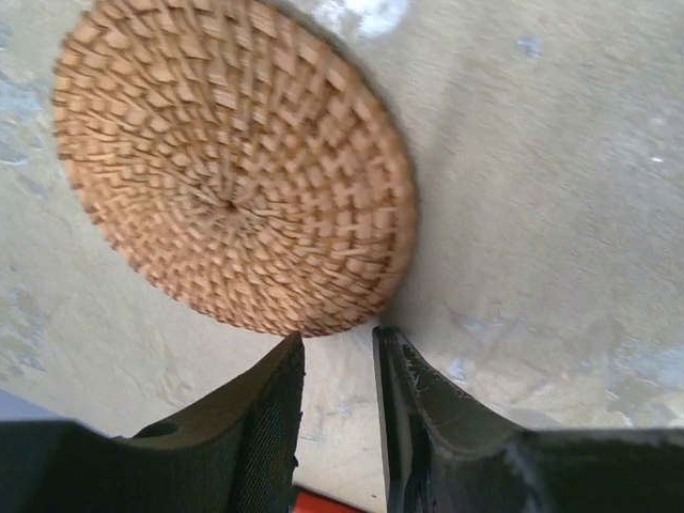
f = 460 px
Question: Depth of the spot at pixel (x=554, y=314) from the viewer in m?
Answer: 0.124

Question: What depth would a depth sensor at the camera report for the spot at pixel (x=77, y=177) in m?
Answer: 0.144

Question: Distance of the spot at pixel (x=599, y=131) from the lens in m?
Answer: 0.092

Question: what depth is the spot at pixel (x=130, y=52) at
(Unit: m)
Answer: 0.112

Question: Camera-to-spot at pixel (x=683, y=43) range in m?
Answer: 0.078

